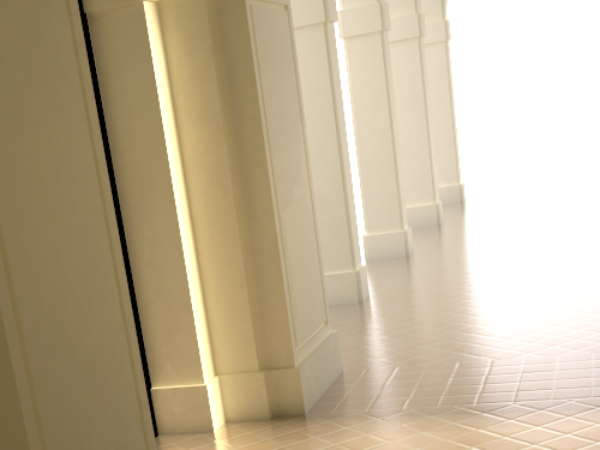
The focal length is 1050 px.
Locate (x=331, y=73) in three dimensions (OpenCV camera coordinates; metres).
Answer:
(0.37, -1.87, 14.11)

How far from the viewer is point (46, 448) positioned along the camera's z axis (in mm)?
4931

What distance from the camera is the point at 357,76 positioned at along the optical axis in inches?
704

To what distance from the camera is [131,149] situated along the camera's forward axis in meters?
8.86

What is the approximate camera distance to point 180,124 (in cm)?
905

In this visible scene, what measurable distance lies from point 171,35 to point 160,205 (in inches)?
53.8

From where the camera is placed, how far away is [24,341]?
4.88 meters

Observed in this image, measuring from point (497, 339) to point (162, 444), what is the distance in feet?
13.0

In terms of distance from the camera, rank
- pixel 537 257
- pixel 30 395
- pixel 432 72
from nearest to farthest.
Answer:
pixel 30 395 → pixel 537 257 → pixel 432 72

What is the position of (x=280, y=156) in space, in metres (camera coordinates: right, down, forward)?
(-0.18, -0.57, 9.39)

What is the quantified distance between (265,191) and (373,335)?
3.60 meters

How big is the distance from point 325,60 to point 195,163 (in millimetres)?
5367

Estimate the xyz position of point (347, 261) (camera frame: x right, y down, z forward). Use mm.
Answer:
(625, 488, 14322)

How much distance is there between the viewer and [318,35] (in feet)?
46.1

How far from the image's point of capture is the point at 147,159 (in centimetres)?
884

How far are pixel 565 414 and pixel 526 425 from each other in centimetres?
35

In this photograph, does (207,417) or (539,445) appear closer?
(539,445)

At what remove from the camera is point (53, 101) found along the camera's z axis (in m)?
5.50

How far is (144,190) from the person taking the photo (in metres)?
8.89

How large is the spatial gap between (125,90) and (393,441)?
3553 millimetres

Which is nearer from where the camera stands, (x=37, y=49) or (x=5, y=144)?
(x=5, y=144)

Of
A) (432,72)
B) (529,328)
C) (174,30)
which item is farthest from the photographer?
(432,72)

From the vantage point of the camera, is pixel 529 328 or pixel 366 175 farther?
pixel 366 175
